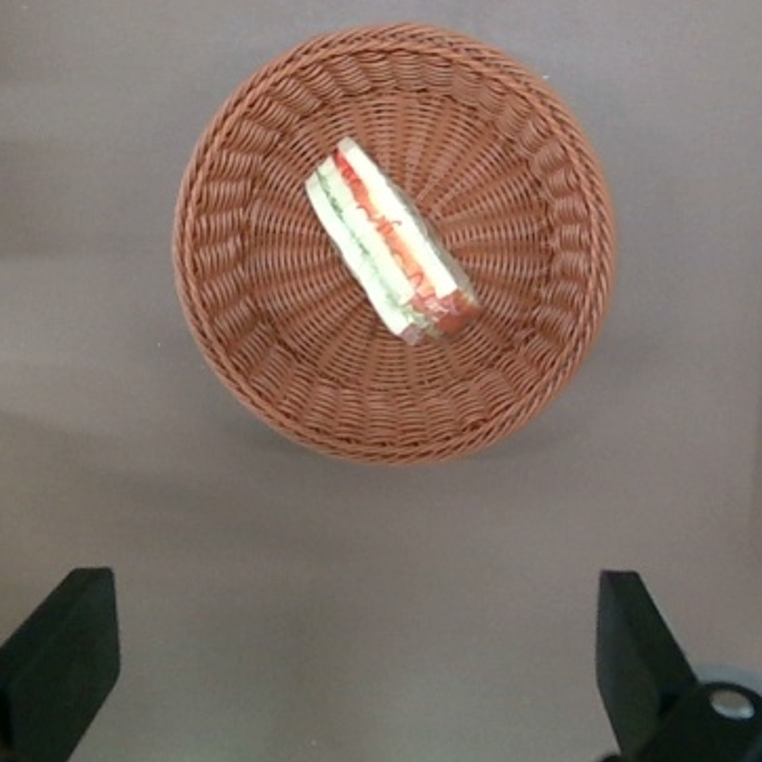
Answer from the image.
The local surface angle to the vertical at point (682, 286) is 90°.
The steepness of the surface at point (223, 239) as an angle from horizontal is 56°.
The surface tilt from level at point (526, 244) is 3°.
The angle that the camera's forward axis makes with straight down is 16°.
